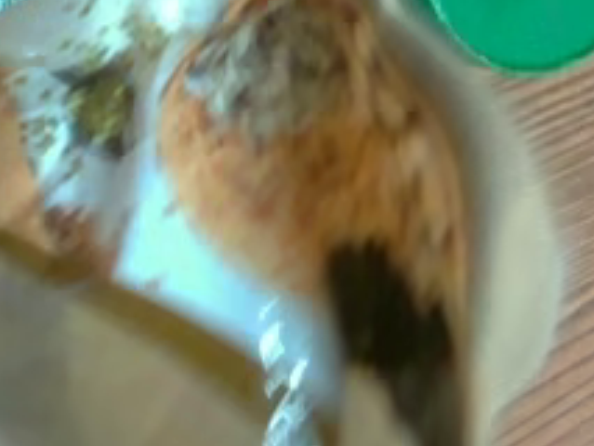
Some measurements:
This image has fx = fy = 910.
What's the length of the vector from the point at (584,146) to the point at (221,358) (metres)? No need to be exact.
That's roughly 0.27 metres.
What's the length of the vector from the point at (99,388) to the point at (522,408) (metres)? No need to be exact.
That's roughly 0.30 metres.
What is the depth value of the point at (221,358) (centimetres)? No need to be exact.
Maybe 7 centimetres.
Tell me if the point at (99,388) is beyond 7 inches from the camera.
No.
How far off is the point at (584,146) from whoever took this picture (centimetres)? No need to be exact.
The point at (584,146) sits about 32 centimetres away.
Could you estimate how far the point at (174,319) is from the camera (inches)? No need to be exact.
I'd estimate 3 inches.
